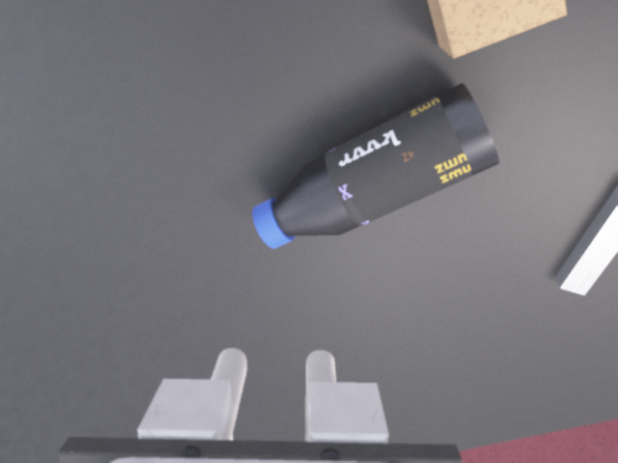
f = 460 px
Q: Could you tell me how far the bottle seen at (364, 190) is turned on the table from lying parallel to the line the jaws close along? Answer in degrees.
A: 31
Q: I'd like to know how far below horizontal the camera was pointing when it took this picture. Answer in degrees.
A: 60
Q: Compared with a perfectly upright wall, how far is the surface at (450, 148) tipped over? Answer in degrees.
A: 80
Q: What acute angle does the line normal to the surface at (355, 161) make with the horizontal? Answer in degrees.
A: 42
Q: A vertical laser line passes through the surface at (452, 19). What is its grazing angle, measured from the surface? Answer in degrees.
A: 90
